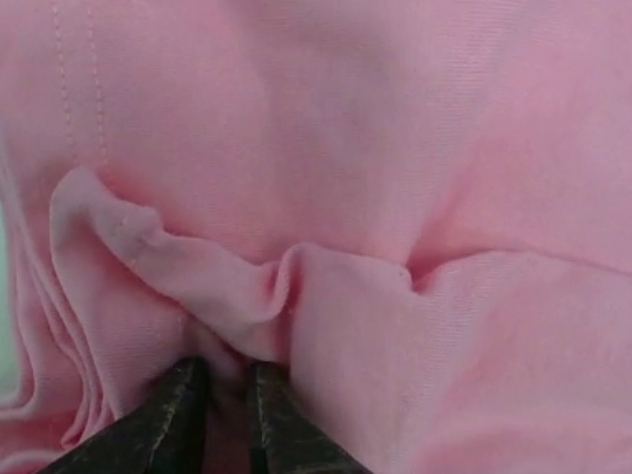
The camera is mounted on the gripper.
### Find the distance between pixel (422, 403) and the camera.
0.147 m

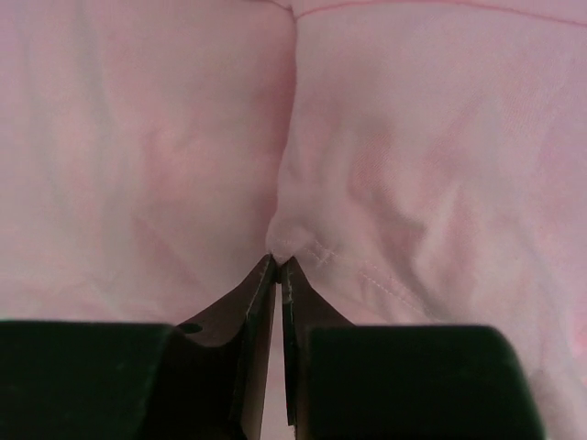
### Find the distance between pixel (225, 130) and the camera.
0.148 m

